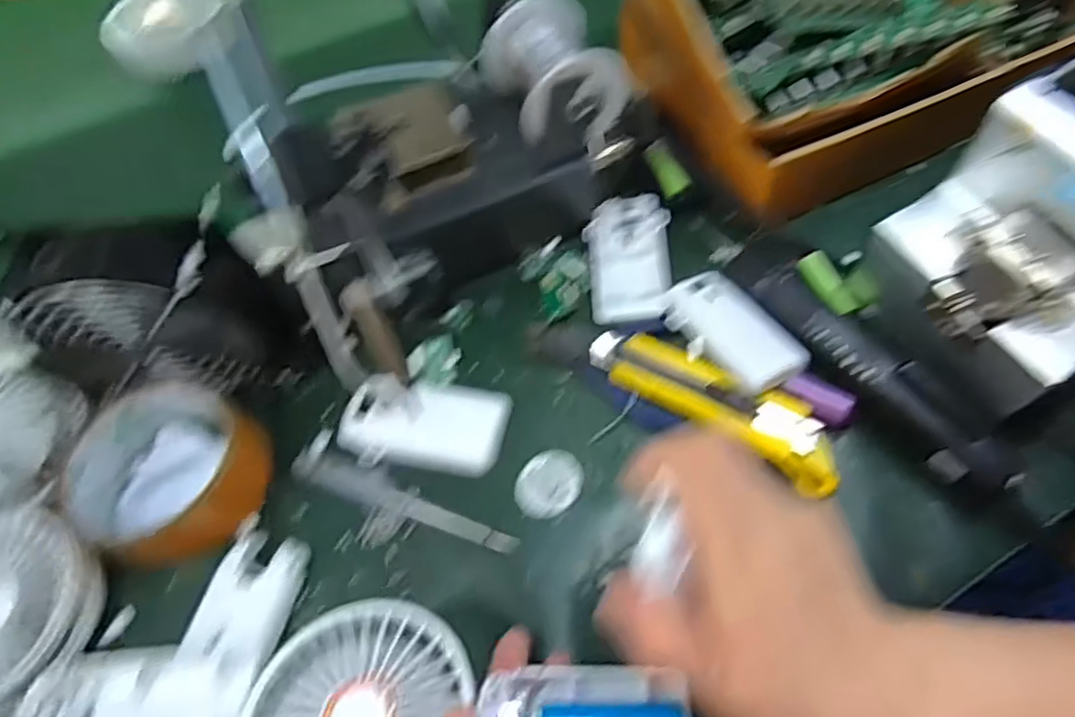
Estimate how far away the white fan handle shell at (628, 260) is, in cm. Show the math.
Opposite edges: (629, 196), (629, 324)
Physical span ≈ 8.7 cm
Span in pixels = 324 - 196 = 128 px
Focal length ≈ 660 px
Depth = focal length * physical span / span in pixels = 660 * 8.7 / 128 = 44.9 cm
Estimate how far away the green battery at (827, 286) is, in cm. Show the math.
Opposite edges: (805, 254), (852, 313)
Physical span ≈ 5.0 cm
Span in pixels = sqrt((852 - 805)^2 + (313 - 254)^2) = 75 px
Depth = focal length * physical span / span in pixels = 660 * 5.0 / 75 = 44.0 cm
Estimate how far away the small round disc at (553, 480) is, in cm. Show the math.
Opposite edges: (514, 485), (583, 485)
Physical span ≈ 4.0 cm
Span in pixels = 583 - 514 = 69 px
Depth = focal length * physical span / span in pixels = 660 * 4.0 / 69 = 38.3 cm
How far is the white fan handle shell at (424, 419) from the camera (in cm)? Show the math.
Opposite edges: (343, 413), (503, 439)
Physical span ≈ 9.6 cm
Span in pixels = sqrt((503 - 343)^2 + (439 - 413)^2) = 162 px
Depth = focal length * physical span / span in pixels = 660 * 9.6 / 162 = 39.1 cm
